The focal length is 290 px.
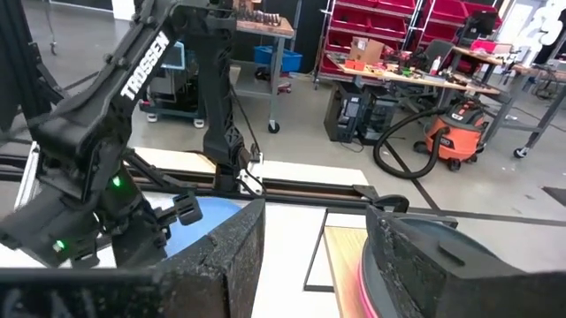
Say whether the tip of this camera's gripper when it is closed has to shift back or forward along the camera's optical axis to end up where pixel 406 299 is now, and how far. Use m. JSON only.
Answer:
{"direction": "back", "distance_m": 0.033}

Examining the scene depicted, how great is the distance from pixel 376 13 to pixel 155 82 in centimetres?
294.2

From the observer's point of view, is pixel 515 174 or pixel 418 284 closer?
pixel 418 284

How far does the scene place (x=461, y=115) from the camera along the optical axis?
8.903 feet

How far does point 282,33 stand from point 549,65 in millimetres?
2573

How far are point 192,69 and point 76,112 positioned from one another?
2.564 m

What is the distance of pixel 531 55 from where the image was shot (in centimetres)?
260.4

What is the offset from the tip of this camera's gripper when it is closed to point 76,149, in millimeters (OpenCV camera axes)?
(-211, -29, 165)

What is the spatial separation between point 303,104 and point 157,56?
3.394 m

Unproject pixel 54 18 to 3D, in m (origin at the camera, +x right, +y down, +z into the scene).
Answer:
(-3.719, -2.313, 4.596)

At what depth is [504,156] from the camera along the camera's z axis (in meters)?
3.173

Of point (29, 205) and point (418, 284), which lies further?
point (29, 205)

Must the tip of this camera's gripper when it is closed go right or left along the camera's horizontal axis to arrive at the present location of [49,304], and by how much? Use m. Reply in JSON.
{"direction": "left", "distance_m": 0.042}

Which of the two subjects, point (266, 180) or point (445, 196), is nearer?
point (266, 180)

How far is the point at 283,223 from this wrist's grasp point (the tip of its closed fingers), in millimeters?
515

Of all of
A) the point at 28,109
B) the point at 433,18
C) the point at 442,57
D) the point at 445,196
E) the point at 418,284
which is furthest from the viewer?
the point at 433,18

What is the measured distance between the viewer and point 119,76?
0.315 metres

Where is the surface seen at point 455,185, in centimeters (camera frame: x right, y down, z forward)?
(150.1, 21.1, 249.2)

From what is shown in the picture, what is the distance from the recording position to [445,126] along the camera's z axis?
8.839 ft

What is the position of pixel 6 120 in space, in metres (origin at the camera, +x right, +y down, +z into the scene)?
(-2.159, -0.314, 2.212)

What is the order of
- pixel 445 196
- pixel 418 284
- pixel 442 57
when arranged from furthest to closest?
pixel 442 57 > pixel 445 196 > pixel 418 284

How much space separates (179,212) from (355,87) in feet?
8.837

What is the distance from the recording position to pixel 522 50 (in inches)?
103.05

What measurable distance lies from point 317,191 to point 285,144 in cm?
197.9

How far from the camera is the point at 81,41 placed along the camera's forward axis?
4.068 m

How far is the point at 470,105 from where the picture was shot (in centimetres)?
275.4

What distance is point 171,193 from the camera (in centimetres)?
63.1
